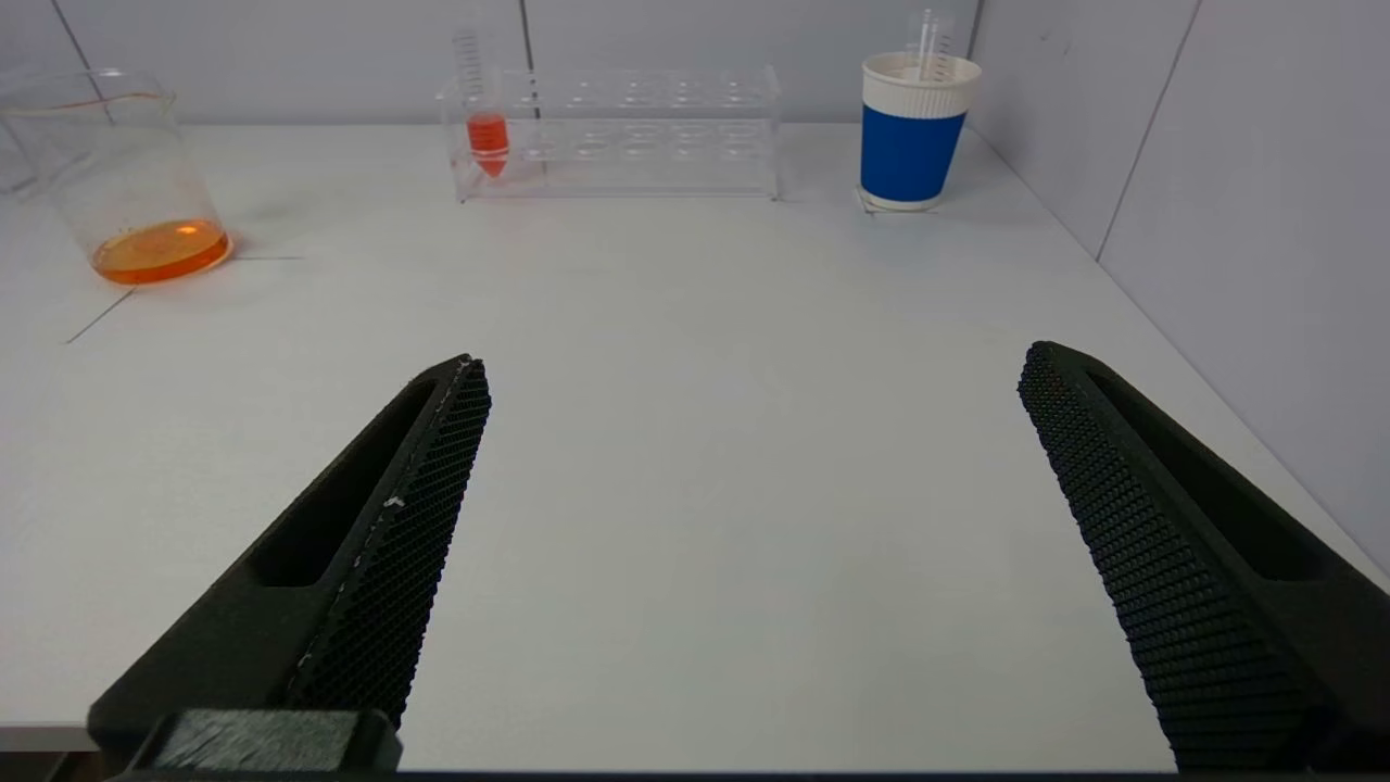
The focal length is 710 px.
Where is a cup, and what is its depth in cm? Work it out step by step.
Position in the image: (914, 96)
Edges: (862, 130), (959, 132)
Apparent size = sqrt((959 - 862)^2 + (132 - 130)^2) = 97 px
True size: about 6.3 cm
Distance from the camera = focal length * true size / apparent size = 710 * 6.3 / 97 = 46.1 cm
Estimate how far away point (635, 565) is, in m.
0.26
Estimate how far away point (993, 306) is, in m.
0.41
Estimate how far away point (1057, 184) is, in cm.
49.6
